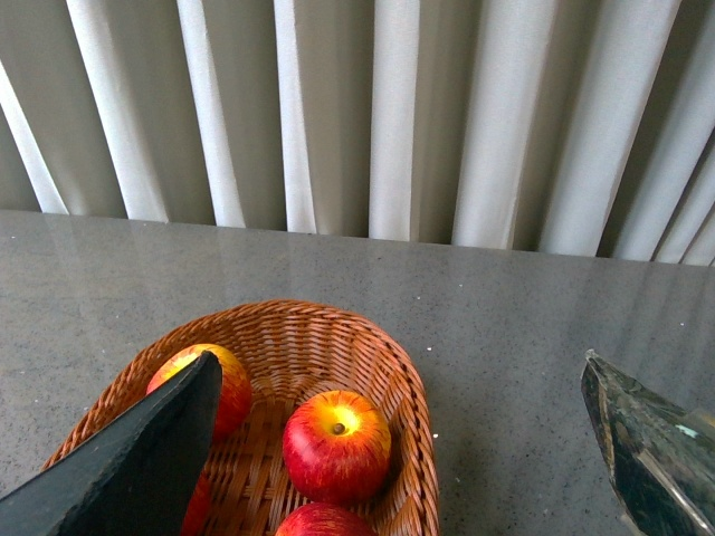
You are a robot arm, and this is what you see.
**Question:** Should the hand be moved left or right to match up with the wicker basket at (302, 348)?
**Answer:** left

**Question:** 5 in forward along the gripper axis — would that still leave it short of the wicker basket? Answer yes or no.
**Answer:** yes

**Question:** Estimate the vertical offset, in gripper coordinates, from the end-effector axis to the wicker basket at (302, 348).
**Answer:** down by 7.9 in

